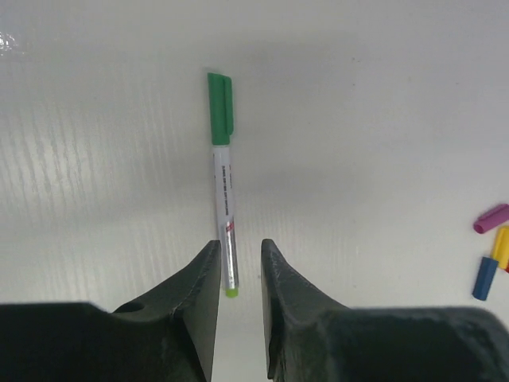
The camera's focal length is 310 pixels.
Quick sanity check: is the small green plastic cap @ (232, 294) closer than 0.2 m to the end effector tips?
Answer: Yes
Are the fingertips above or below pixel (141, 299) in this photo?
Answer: Above
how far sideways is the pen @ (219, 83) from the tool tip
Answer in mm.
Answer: Left 13 mm
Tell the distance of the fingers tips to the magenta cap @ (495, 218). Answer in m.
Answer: About 0.253 m
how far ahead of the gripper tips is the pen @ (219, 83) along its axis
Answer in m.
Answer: About 0.083 m
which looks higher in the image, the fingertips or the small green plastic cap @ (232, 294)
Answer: The fingertips
